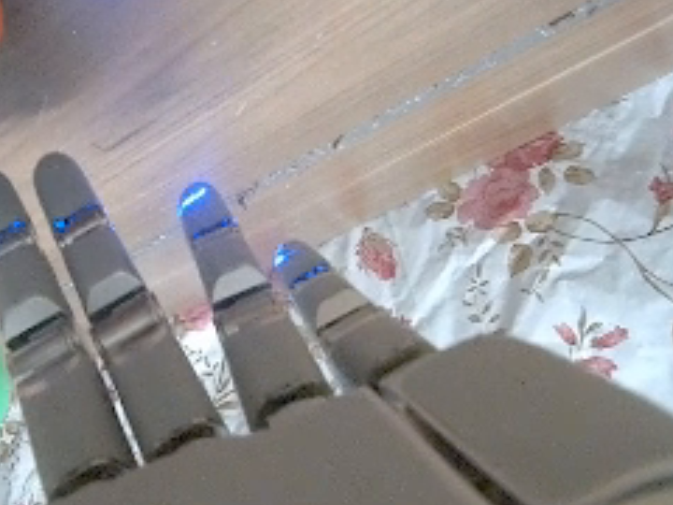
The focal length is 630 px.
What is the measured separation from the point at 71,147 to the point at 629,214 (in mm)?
460

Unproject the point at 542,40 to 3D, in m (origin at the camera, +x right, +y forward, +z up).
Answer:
(0.094, 0.348, 0.095)

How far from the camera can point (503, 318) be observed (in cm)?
55.7

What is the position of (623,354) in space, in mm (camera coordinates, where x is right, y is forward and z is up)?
(203, 535, -72)

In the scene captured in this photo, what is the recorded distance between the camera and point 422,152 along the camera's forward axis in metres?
0.45

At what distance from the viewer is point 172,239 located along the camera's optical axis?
0.37 m

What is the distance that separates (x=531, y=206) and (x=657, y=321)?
117mm

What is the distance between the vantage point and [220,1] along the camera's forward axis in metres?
0.18

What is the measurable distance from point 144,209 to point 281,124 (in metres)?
0.08

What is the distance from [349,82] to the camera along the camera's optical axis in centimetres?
27.6

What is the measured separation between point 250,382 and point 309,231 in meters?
0.42

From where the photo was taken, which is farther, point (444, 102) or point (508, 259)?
point (508, 259)

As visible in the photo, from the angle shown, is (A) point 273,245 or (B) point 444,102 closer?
(B) point 444,102

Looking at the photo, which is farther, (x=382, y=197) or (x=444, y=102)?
(x=382, y=197)

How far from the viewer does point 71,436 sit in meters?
0.09

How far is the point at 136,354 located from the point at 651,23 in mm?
390

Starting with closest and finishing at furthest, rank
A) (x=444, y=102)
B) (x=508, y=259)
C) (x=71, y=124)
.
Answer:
1. (x=71, y=124)
2. (x=444, y=102)
3. (x=508, y=259)

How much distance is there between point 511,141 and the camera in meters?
0.56

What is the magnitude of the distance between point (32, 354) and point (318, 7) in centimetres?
14.3

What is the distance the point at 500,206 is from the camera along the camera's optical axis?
57.6 cm

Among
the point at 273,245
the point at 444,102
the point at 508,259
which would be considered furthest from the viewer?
the point at 508,259

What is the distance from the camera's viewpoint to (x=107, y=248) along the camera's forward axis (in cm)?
12.1

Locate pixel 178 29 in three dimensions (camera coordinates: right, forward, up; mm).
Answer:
(-46, 178, 59)
